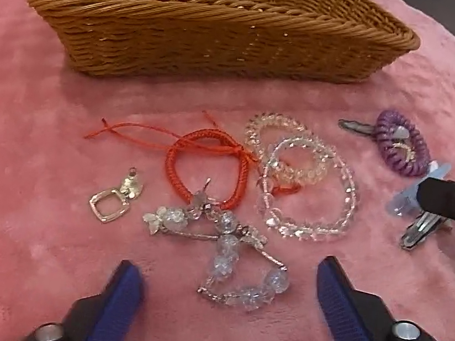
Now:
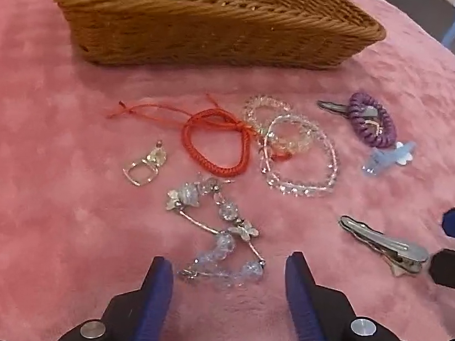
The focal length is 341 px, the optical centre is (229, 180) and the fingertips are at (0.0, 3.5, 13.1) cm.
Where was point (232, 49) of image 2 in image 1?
[241, 58]
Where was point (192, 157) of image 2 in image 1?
[174, 189]
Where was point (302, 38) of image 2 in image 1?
[323, 46]
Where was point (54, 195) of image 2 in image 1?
[13, 225]
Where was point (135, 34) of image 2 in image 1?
[123, 41]
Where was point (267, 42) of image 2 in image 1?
[281, 50]
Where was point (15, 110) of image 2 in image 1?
out of view
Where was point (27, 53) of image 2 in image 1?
[15, 64]
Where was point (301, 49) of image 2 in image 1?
[322, 60]
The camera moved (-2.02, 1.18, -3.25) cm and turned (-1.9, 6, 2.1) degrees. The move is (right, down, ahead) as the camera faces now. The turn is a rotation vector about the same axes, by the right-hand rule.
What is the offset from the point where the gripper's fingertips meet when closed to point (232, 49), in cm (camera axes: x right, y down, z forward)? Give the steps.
In image 1: (241, 58)
Lens distortion: small
Corrected for the turn = (241, 58) rotated by (1.9, -6, -2.1) degrees = (200, 45)
Parallax in x = 200 - 232 = -32 px
Pixels from centre = 200 - 229 = -29 px
Depth = (focal length × move right - pixels from centre × move ahead) / parallax = (341 × (-2.02) - (-29) × (-3.25)) / (-32) = (-688.82 - 94.25) / (-32) = -783.07 / (-32) = 24.5 cm
Right of the camera ≈ 0.2 cm
Down from the camera ≈ -9.9 cm
Offset = (right, down, depth) - fingertips = (0.2, -9.9, 24.5) - (0.0, 3.5, 13.1) = (0.2, -13.4, 11.4) cm
If I closed now, would that point be between the fingertips? no
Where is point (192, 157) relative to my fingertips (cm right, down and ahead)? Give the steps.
In image 1: (174, 189)
Lens distortion: small
Corrected for the turn = (174, 189) rotated by (1.9, -6, -2.1) degrees = (137, 180)
Parallax in x = 137 - 192 = -55 px
Pixels from centre = 137 - 229 = -92 px
Depth = (focal length × move right - pixels from centre × move ahead) / parallax = (341 × (-2.02) - (-92) × (-3.25)) / (-55) = (-688.82 - 299) / (-55) = -987.82 / (-55) = 18.0 cm
Right of the camera = (x - centre x) × depth / focal length = (192 - 229) × 18.0 / 341 = -2.0 cm
Down from the camera = (y - centre y) × depth / focal length = (157 - 180) × 18.0 / 341 = -1.2 cm
Offset = (right, down, depth) - fingertips = (-2.0, -1.2, 18.0) - (0.0, 3.5, 13.1) = (-2.0, -4.7, 4.9) cm
If I closed now, would that point be between the fingertips? no
